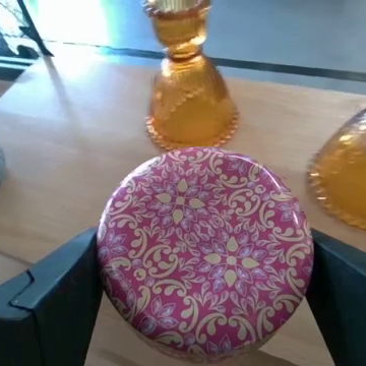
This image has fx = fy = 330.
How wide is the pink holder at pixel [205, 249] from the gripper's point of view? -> I'd estimate 0.057 metres.
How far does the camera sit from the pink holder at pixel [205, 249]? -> Estimated at 0.086 metres.
